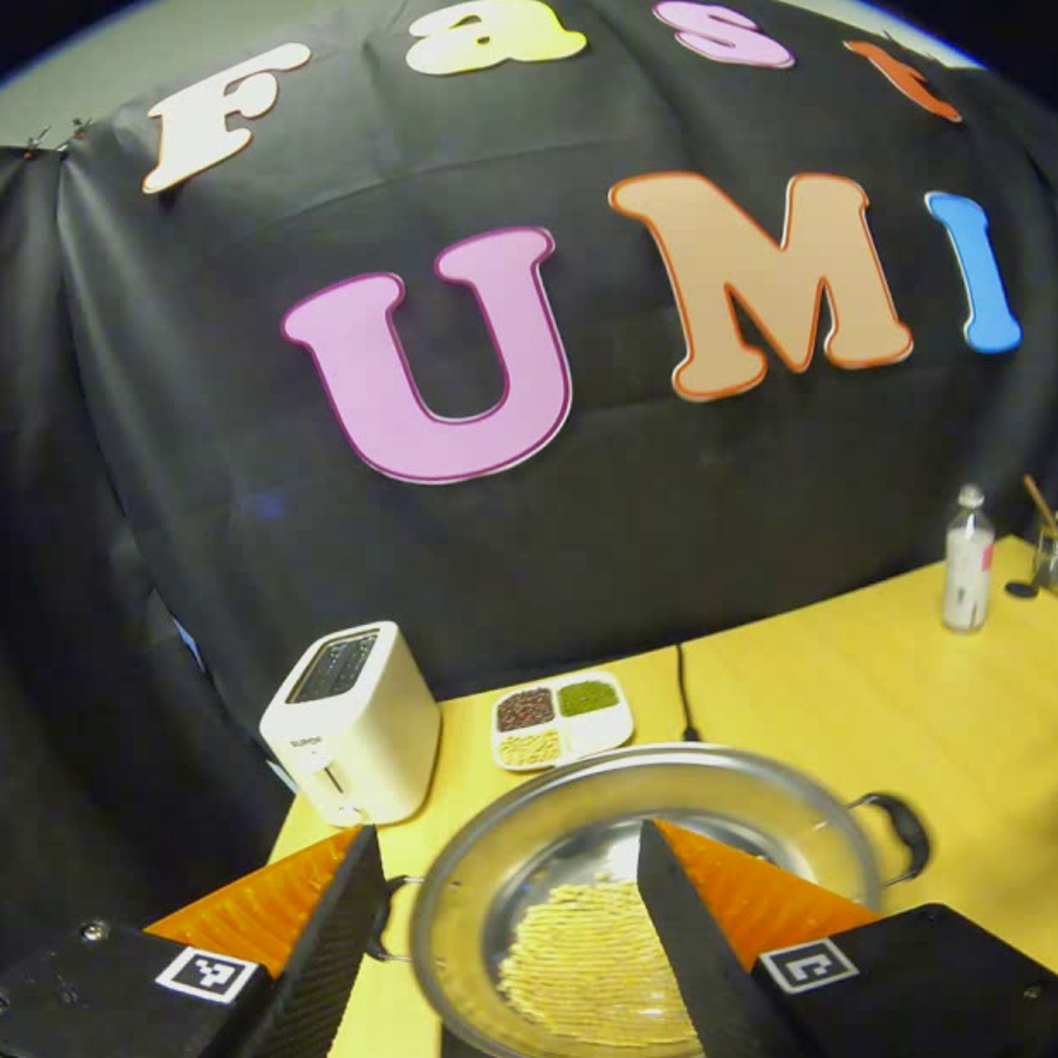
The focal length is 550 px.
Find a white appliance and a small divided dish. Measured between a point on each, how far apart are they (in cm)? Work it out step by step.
White appliance: at (355, 716), depth ≈ 46.4 cm
Small divided dish: at (560, 719), depth ≈ 60.1 cm
Gap across the image ≈ 20.1 cm
Depth gap = 60.1 - 46.4 = 13.7 cm
Total distance = √(gap across the image² + depth gap²) = √(20.1² + 13.7²) = 24.3 cm
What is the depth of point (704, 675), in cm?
60.9
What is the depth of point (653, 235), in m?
0.42
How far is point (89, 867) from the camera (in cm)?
40.1
